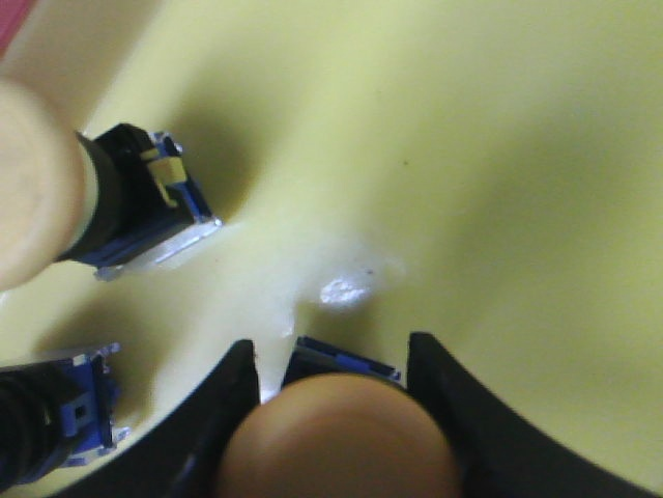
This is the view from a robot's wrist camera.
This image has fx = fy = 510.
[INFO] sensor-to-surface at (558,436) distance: 143 millimeters
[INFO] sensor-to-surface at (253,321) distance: 158 millimeters
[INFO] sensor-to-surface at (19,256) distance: 87 millimeters
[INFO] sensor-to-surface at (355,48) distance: 155 millimeters
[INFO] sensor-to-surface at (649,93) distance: 142 millimeters
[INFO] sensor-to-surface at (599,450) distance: 141 millimeters
